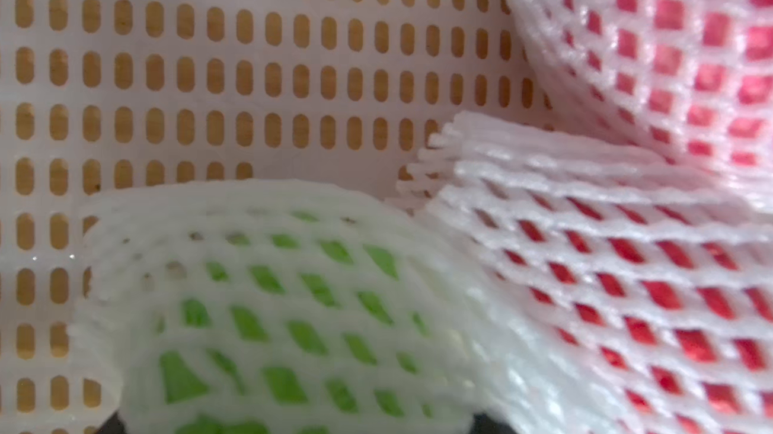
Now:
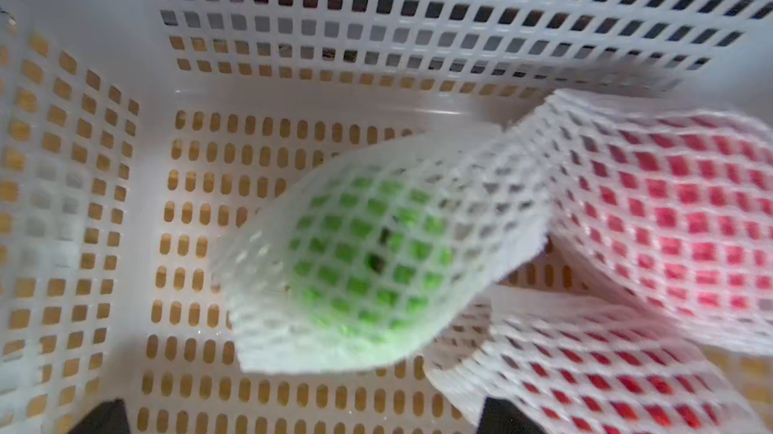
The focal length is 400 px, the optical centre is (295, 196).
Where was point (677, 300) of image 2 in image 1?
[737, 142]
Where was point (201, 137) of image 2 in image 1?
out of view
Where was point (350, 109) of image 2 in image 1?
out of view
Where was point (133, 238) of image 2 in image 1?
out of view
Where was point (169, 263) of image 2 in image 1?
out of view
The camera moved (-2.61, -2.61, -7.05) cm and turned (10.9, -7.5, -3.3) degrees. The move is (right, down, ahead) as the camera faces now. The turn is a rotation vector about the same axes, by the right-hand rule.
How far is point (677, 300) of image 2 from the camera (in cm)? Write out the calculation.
Same point in image 1: (737, 142)
Lens distortion: small
Corrected for the turn = (737, 142) rotated by (-10.9, 7.5, 3.3) degrees = (873, 247)
Shift in x = 873 - 677 = 196 px
Pixels from centre = 873 - 295 = 578 px
Depth = (focal length · move right - pixels from centre · move ahead) / shift = (400 · (-2.61) - 578 · (-7.05)) / 196 = (-1044 - (-4074.9)) / 196 = 3030.9 / 196 = 15.5 cm
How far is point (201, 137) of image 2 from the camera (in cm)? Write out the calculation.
Same point in image 1: out of view, so can't triangulate
Depth ≈ 21.1 cm
